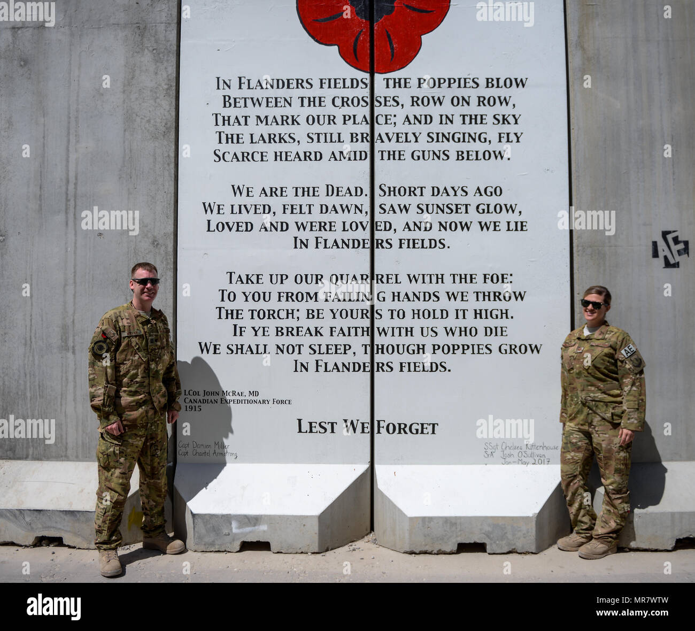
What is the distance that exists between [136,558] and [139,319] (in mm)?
1801

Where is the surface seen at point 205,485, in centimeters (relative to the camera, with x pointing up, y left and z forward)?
(-136, 114, 422)

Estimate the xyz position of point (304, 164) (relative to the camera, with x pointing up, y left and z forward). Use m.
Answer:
(1.27, 0.36, 4.43)

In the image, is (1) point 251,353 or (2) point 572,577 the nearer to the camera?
(2) point 572,577

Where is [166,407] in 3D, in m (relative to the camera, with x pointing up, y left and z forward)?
(-0.72, 1.40, 4.09)

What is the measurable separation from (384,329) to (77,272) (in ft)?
8.69

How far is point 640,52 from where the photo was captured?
4.45m

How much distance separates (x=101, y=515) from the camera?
380cm

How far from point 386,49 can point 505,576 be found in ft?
13.8

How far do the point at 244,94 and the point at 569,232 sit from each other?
297cm

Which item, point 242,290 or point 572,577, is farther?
point 242,290

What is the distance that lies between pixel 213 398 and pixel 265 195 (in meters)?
1.75

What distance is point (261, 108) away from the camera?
4461mm

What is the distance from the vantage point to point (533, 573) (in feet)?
12.3

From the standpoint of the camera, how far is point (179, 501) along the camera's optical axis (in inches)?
166

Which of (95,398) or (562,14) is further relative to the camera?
(562,14)

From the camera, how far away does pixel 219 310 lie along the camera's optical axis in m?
4.41

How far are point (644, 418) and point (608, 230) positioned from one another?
61.2 inches

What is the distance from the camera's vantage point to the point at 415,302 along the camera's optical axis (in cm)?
438

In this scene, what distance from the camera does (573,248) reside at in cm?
439

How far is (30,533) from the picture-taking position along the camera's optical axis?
4172mm
